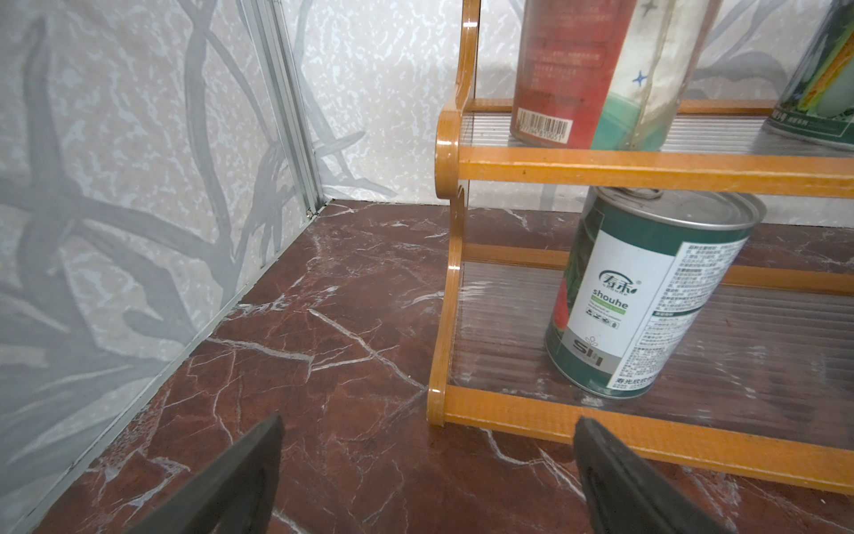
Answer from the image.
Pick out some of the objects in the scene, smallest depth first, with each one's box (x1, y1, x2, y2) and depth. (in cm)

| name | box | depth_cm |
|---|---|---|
| red and white can | [511, 0, 721, 150] | 12.8 |
| green tin can | [546, 187, 766, 398] | 14.4 |

